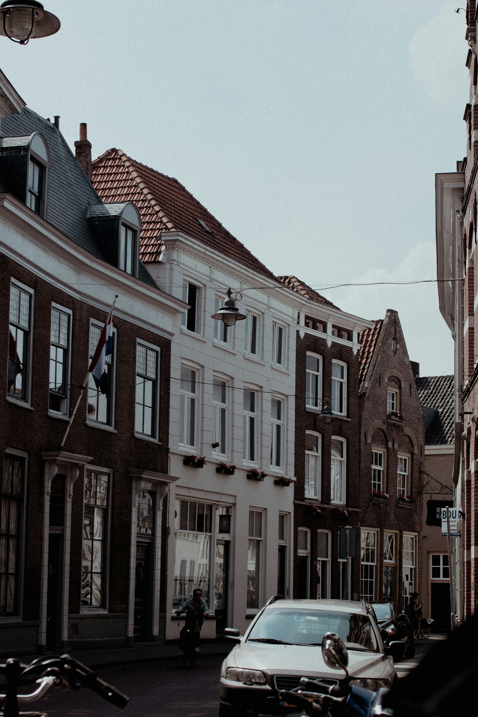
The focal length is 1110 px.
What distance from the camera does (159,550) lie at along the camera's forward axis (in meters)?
28.7

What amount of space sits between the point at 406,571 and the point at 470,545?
2285cm

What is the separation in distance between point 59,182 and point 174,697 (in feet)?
47.9

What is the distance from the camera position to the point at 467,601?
25461mm

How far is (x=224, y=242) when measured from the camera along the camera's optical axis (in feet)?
116

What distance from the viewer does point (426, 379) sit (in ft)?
186

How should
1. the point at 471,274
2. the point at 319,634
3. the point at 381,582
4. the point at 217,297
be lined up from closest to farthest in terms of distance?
1. the point at 319,634
2. the point at 471,274
3. the point at 217,297
4. the point at 381,582

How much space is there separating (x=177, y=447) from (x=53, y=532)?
6913 millimetres

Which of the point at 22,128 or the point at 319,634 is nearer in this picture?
the point at 319,634

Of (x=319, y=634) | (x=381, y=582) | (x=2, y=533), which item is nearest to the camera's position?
(x=319, y=634)

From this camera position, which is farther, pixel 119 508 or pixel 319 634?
pixel 119 508

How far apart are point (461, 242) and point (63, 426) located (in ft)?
38.7

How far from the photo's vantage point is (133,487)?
89.8 ft

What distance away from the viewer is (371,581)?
42.8 m

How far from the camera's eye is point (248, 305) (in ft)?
114

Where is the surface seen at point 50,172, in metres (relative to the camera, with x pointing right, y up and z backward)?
(-4.45, 4.38, -26.21)

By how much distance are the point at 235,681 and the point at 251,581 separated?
23.9 metres

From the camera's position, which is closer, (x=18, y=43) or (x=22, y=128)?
(x=18, y=43)

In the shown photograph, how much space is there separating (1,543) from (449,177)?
52.6ft

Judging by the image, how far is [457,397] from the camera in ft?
101

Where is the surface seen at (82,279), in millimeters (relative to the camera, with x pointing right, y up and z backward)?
(-3621, 1836, -25689)

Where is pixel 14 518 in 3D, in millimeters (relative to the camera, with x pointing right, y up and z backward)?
(-4481, -3193, -22179)

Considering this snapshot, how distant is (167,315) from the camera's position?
29949 millimetres
